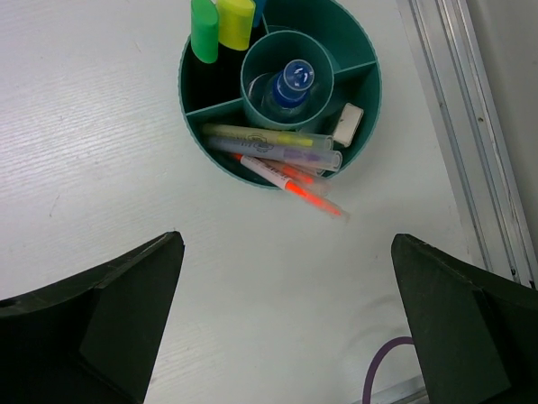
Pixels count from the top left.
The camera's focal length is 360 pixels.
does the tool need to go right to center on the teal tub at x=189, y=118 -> no
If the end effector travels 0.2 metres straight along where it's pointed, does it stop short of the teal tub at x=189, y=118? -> no
